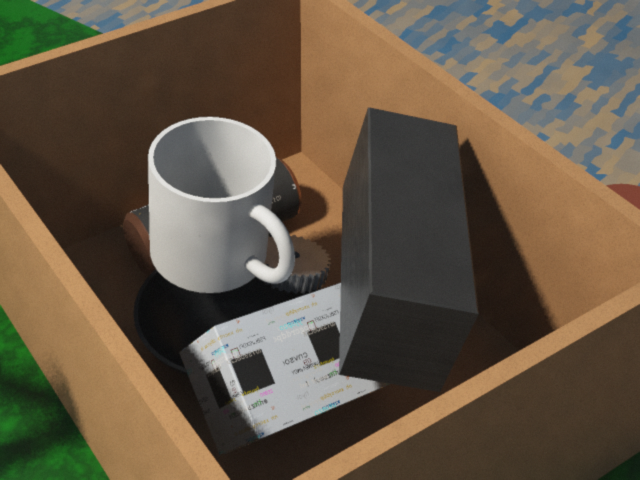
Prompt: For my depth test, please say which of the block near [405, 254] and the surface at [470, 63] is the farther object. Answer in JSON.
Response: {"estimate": "surface at [470, 63]"}

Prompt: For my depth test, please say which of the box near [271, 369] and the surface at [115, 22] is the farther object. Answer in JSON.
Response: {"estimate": "surface at [115, 22]"}

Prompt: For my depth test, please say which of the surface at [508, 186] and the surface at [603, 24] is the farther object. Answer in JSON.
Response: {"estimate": "surface at [603, 24]"}

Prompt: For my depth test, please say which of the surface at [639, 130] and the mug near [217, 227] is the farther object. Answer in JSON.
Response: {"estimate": "surface at [639, 130]"}

